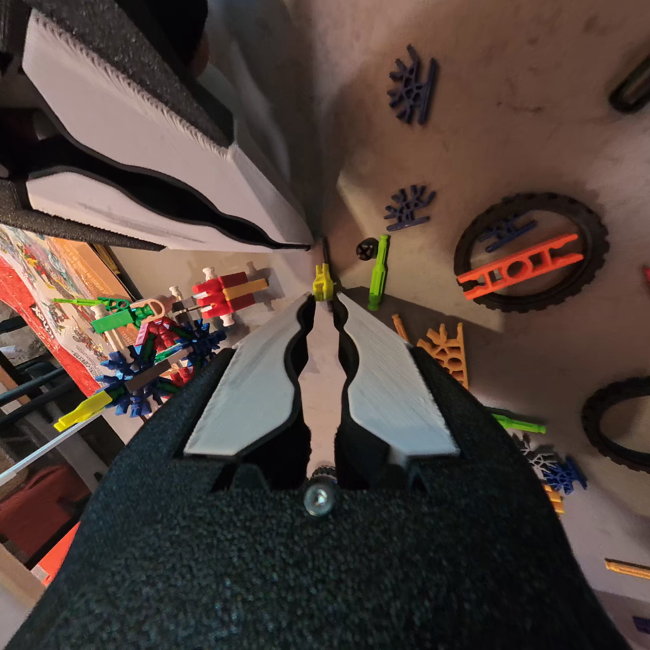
### So how far away from us is pixel (193, 79) in this picture? Spell it out.
seven centimetres

### So how far away from us is pixel (334, 89) in this picture? Spell it out.
eleven centimetres

### So how far away from us is pixel (181, 337) in this picture? Spell it out.
eighteen centimetres

